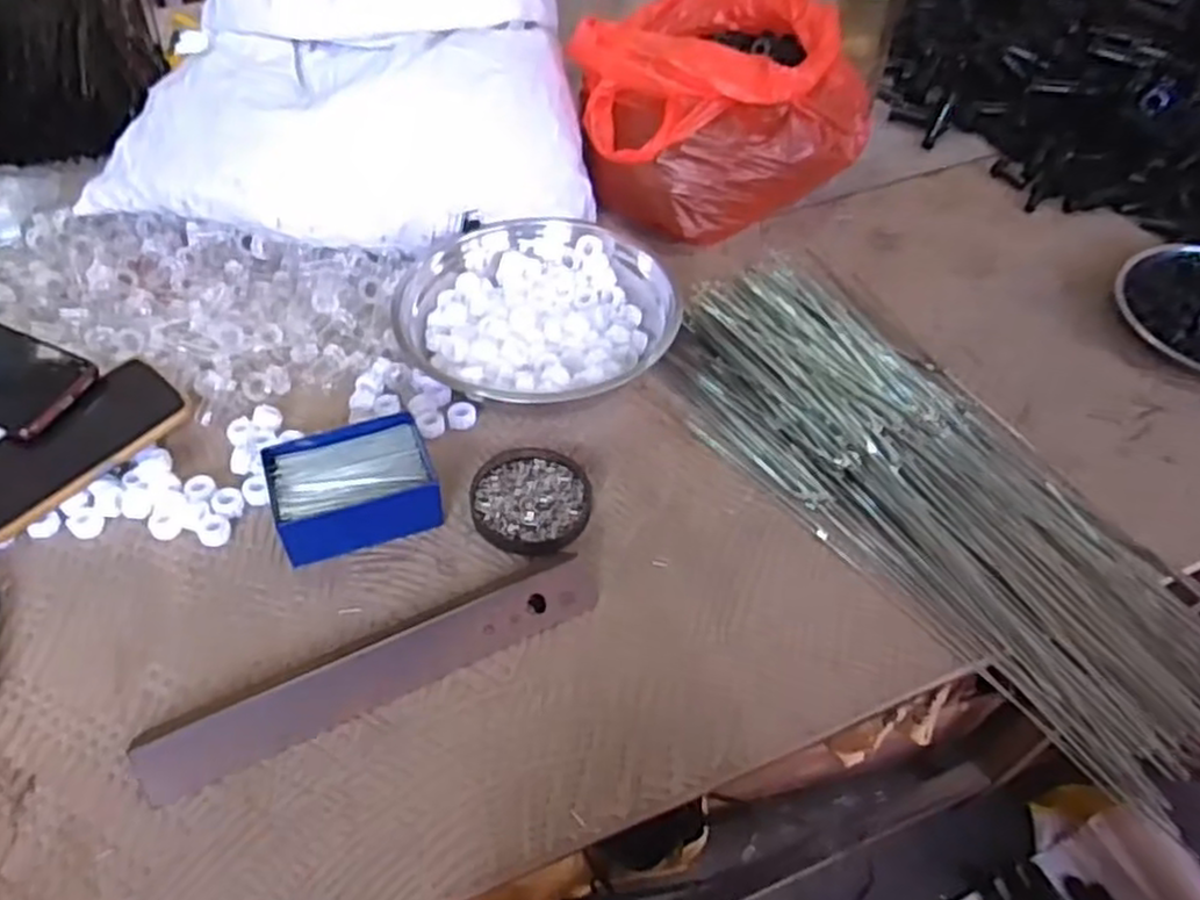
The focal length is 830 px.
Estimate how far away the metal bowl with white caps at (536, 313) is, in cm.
67.4
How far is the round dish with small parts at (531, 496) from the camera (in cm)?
59.7
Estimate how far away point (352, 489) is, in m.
0.564
